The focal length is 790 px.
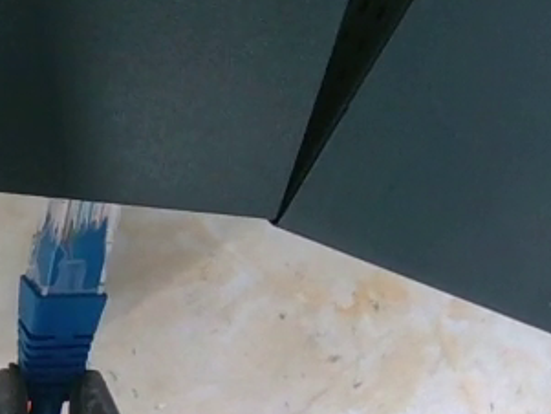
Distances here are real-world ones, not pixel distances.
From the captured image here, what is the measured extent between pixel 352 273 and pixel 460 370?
4.4 centimetres

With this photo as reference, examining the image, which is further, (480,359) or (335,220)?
(480,359)

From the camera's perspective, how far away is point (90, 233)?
13.2cm

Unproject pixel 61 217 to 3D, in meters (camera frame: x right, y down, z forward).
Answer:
(-0.036, 0.001, 0.130)

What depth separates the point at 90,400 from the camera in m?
0.117

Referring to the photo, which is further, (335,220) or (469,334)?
(469,334)

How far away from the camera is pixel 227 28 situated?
4.33 inches

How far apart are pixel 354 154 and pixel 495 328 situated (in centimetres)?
8.4

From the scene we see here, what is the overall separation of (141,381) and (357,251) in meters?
0.057

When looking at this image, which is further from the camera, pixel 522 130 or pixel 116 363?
pixel 116 363

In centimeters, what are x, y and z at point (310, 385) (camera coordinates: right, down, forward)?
(0.7, 4.0, 18.2)

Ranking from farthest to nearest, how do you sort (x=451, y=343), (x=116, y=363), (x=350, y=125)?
1. (x=451, y=343)
2. (x=116, y=363)
3. (x=350, y=125)

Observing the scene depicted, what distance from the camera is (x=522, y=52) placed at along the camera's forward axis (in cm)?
13.1

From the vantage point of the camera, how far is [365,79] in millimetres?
123

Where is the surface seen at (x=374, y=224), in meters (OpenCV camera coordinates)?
(0.015, 0.003, 0.135)

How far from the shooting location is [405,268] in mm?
142

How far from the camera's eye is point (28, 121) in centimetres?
10.5

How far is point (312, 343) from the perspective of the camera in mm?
177

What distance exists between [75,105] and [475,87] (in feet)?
0.198

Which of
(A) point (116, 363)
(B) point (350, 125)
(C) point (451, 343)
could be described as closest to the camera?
(B) point (350, 125)

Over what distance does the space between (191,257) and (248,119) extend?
0.149ft

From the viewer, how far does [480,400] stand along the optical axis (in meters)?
0.204

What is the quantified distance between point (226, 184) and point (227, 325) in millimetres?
53
